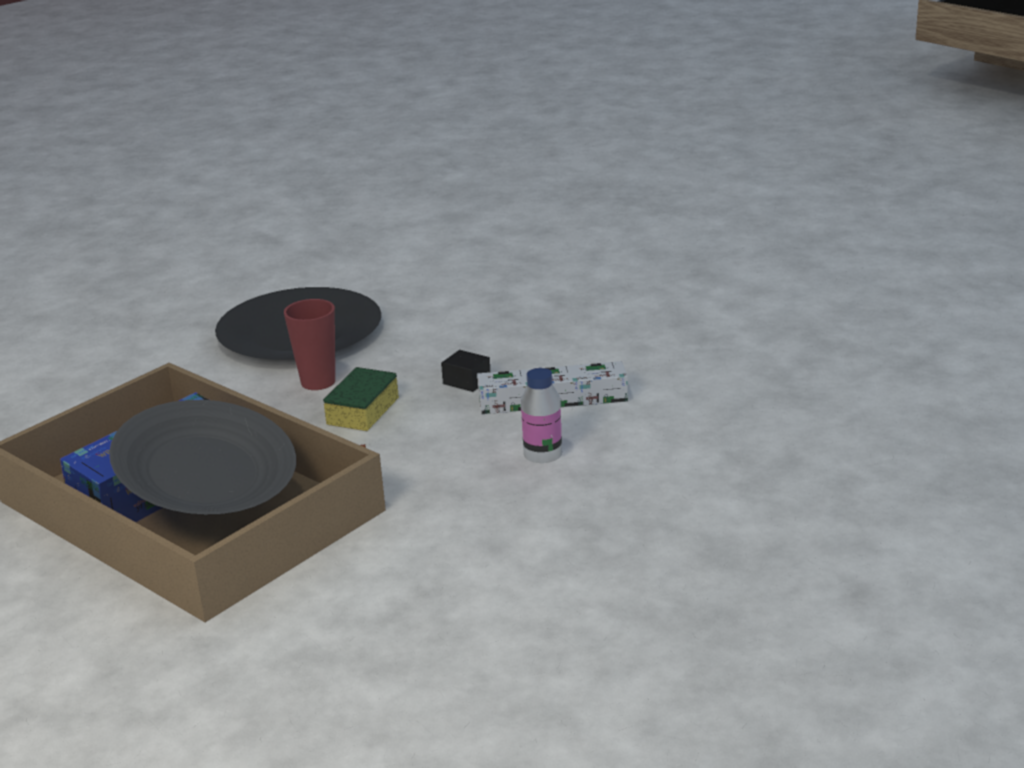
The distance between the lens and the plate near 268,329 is 2.1 m.
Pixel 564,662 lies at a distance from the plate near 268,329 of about 0.9 m.
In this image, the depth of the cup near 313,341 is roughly 1.9 m.
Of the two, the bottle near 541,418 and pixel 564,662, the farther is the bottle near 541,418.
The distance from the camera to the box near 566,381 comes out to 1.9 m.
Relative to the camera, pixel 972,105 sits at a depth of 2.8 m.
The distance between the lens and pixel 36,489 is 1.7 m.
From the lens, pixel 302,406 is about 1.9 m away.
